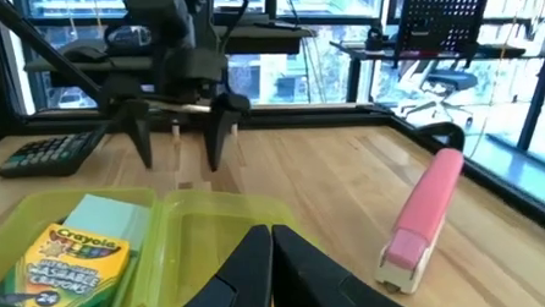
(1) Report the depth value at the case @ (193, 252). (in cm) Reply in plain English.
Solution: Seen from the camera, the case @ (193, 252) lies at a depth of 39.0 cm.
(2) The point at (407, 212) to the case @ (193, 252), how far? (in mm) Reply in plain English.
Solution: From the point at (407, 212) to the case @ (193, 252) it is 211 mm.
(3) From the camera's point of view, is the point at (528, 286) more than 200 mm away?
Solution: Yes
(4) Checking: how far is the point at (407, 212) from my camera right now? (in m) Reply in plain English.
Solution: From the viewpoint of this photo, the point at (407, 212) is 0.376 m away.
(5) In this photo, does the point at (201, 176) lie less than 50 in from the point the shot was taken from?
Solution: Yes
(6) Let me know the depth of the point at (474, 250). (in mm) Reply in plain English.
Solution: Looking through the camera, the point at (474, 250) is about 429 mm away.
